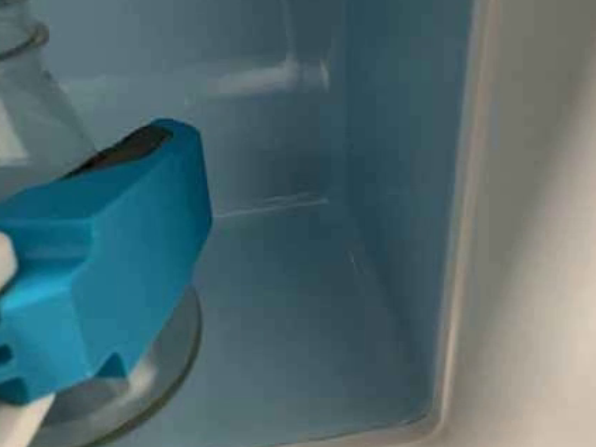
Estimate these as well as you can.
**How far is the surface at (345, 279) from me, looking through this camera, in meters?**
It's about 0.221 m away.

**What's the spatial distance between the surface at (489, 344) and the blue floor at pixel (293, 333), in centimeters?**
It's about 8.6 cm.

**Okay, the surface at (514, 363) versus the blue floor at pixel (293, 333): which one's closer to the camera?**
The surface at (514, 363) is nearer.

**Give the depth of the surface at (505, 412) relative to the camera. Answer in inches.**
4.9 in.

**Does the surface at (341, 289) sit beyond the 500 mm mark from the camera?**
no

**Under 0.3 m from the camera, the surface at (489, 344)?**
yes

